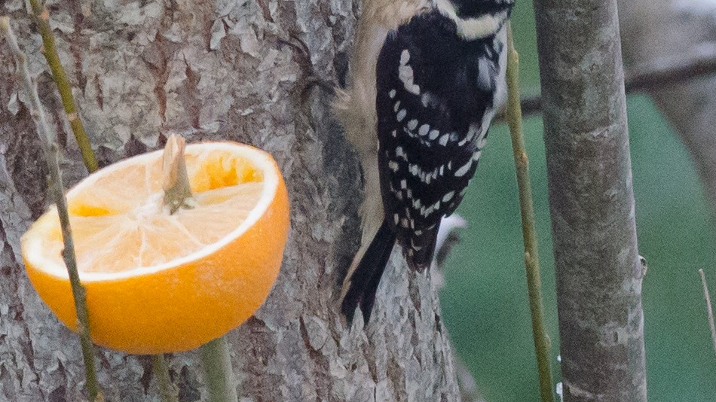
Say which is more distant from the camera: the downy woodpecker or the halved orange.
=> the downy woodpecker
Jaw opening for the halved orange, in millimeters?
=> 66 millimetres
